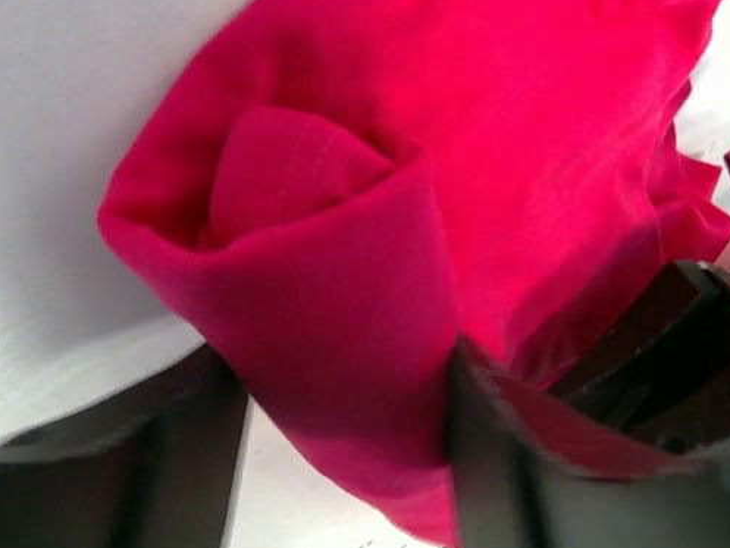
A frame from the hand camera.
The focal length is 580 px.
**What depth would a depth sensor at the camera report for point (613, 544)?**
5.2 cm

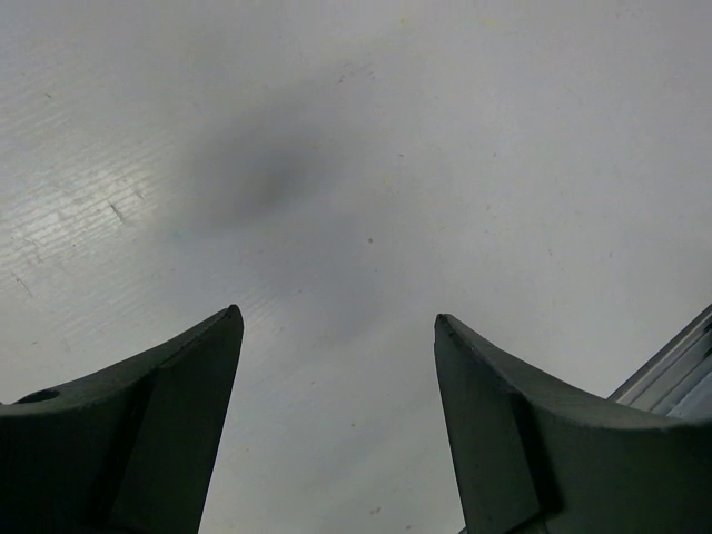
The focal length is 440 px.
**What depth would a depth sensor at the camera report for point (536, 165)?**
35.7 cm

